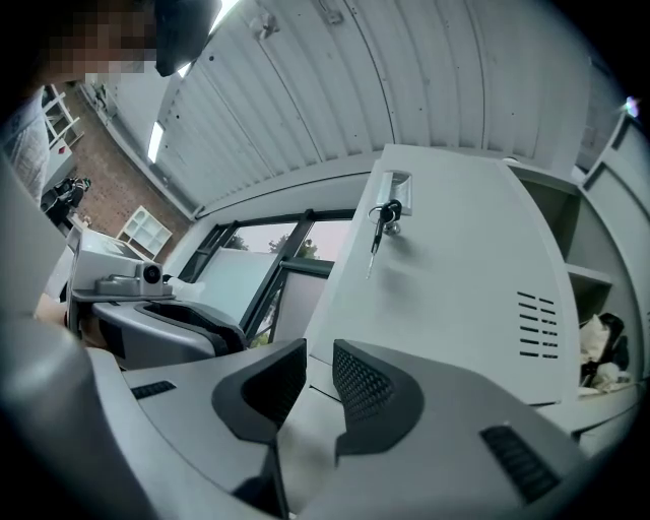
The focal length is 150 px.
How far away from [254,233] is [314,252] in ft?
3.99

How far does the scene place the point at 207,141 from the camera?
4.837ft

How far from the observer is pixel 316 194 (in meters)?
1.45

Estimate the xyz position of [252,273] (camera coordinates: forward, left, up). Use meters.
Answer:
(1.556, 0.724, -0.073)

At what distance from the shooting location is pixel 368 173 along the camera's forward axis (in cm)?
112.2

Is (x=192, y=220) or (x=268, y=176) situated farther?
(x=192, y=220)

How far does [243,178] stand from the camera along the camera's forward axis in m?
1.94

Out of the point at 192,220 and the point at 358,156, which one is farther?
the point at 192,220

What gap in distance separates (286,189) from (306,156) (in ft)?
1.33

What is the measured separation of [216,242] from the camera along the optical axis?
2.40m

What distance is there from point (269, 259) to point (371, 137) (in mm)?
1490

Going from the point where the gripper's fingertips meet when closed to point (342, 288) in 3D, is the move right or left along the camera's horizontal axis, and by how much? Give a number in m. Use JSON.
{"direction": "right", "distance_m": 0.032}

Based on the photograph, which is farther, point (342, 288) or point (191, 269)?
point (191, 269)

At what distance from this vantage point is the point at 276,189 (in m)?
1.64

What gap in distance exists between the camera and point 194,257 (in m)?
2.62

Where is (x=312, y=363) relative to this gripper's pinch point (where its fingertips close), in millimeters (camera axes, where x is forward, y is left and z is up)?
(32, 1, -43)

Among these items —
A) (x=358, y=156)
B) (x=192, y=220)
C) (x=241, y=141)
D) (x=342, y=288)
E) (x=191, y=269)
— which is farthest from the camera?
(x=192, y=220)

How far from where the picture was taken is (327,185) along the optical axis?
1319 millimetres

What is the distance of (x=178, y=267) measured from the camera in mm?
2459

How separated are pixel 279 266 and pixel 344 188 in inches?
35.74

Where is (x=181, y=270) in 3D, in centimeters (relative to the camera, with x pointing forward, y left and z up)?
(251.1, 284.1, -7.5)

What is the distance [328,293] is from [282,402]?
12.2 centimetres

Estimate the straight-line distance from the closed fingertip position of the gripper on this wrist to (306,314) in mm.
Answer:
1087

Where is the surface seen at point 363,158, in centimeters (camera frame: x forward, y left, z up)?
(116.3, -37.1, 94.7)

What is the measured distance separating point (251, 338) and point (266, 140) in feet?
6.44

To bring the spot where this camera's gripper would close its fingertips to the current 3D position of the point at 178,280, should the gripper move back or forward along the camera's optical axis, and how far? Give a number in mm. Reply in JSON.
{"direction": "forward", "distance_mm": 763}

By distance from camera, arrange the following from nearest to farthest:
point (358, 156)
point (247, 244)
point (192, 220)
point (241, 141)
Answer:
point (358, 156) → point (241, 141) → point (247, 244) → point (192, 220)
